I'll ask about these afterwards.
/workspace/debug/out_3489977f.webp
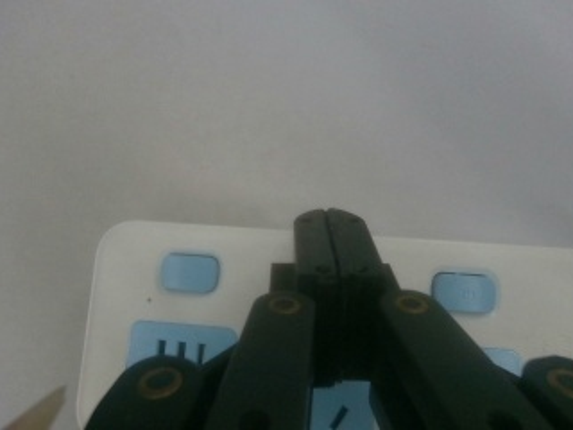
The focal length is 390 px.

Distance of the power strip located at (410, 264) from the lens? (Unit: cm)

11.9 cm

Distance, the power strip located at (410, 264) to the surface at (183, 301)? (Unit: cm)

7.1 cm

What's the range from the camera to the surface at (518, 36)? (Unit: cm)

15.7 cm

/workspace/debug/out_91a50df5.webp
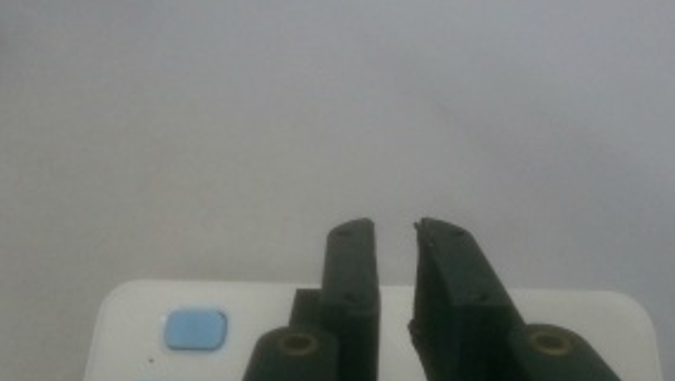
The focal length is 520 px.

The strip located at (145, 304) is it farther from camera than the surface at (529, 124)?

No

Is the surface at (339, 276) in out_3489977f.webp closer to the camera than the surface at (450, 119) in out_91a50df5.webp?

Yes

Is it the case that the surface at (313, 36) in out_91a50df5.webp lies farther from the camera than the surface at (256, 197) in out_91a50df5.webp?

Yes

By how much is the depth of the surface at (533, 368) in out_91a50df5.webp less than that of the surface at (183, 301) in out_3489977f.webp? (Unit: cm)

5.8 cm

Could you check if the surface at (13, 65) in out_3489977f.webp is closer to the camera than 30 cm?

Yes

